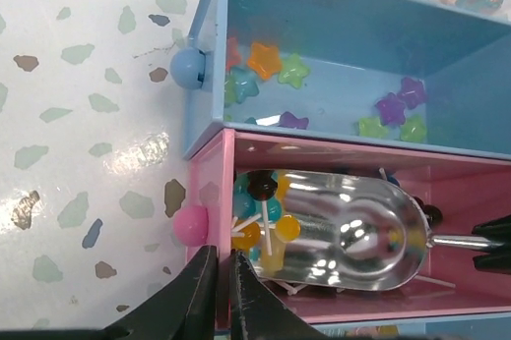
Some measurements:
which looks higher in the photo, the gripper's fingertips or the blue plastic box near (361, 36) the blue plastic box near (361, 36)
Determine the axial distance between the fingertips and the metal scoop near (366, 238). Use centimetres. 2.7 cm
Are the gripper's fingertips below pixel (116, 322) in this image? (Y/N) N
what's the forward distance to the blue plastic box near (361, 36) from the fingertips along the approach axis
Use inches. 4.7 in
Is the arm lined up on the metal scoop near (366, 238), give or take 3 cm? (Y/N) N
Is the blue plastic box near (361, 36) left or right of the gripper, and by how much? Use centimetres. right 7.3 cm
